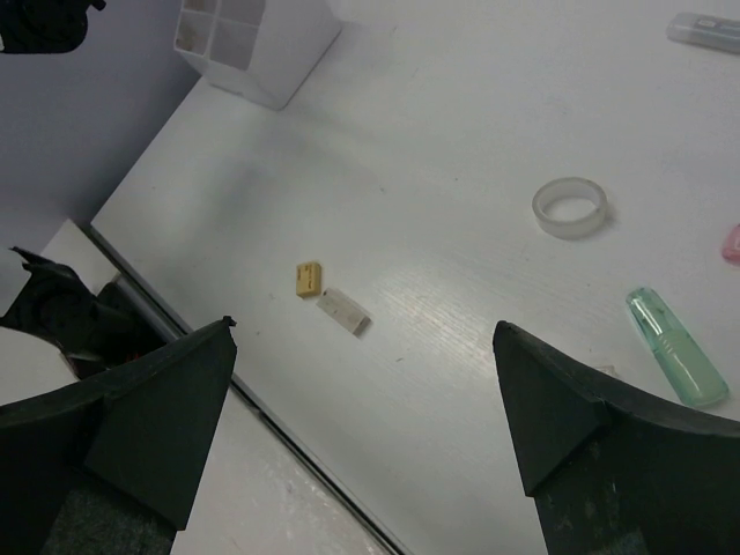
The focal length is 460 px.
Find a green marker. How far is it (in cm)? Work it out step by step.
Pixel: (695, 378)
Endpoints: (636, 290), (711, 404)
Size in pixels = √((711 - 636)² + (404 - 290)²) = 136 px
Actual size ≈ 8.5 cm
Distance from the camera = focal length · actual size / size in pixels = 460 · 8.5 / 136 = 28.8 cm
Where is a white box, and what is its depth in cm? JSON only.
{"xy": [256, 49], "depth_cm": 51.3}
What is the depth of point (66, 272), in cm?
45.2
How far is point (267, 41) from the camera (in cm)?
52.3
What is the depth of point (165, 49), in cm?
69.1
